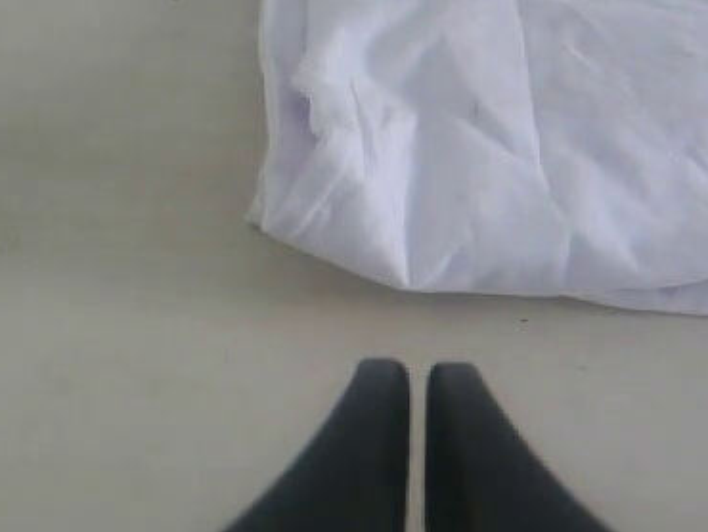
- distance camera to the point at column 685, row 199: 35.7 centimeters
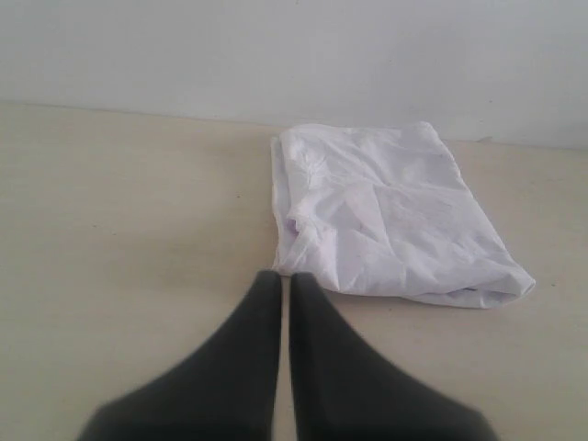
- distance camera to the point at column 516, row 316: 39.8 centimeters
